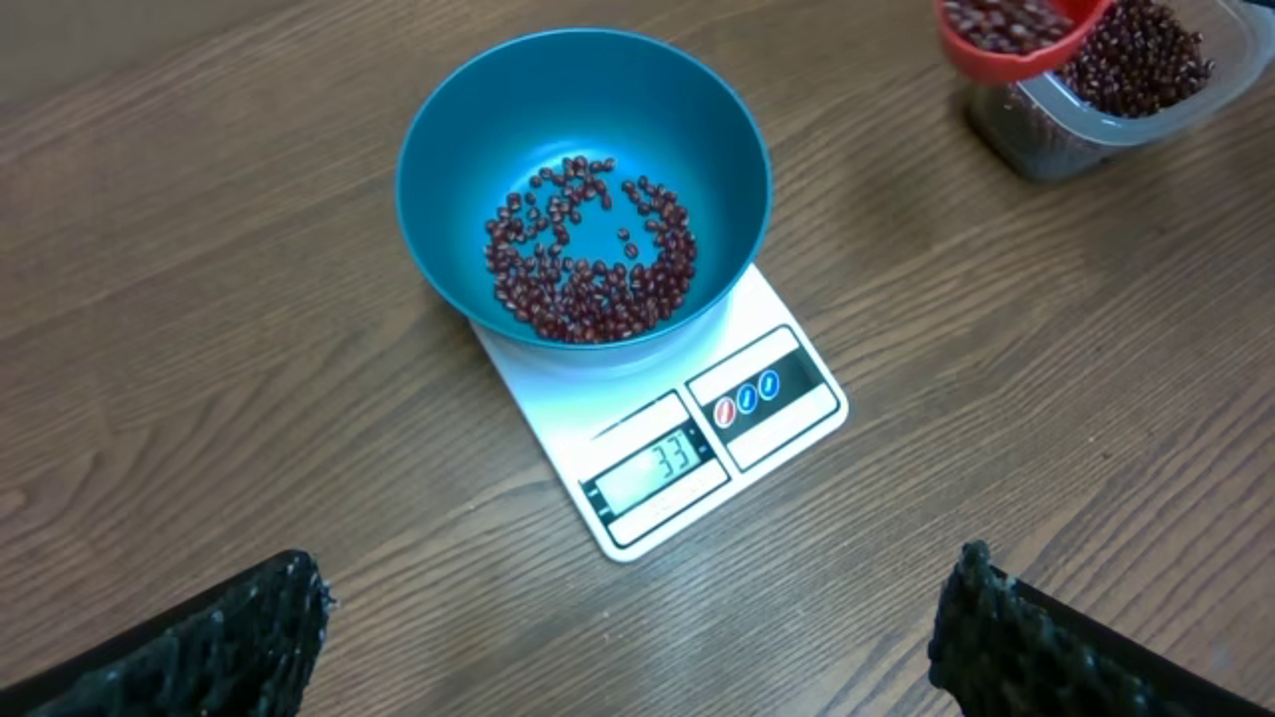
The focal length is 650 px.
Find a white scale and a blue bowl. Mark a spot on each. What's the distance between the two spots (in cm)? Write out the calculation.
White scale: at (670, 417), depth ≈ 33.6 cm
Blue bowl: at (594, 92), depth ≈ 34.0 cm
Difference in the image plane ≈ 17.5 cm
Depth difference = 34.0 − 33.6 = 0.4 cm
Distance = √(difference in the image plane² + depth difference²) = √(17.5² + 0.4²) = 17.5 cm
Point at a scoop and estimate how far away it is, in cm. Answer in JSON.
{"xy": [993, 68], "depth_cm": 27.6}
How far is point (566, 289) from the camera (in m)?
0.336
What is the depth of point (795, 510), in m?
0.342
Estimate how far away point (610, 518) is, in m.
0.322
